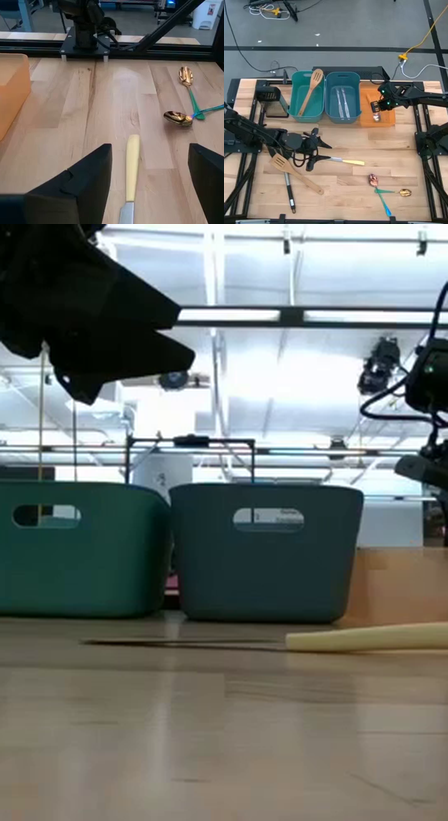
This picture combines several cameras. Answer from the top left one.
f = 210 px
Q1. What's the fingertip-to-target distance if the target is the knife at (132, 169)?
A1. 181 mm

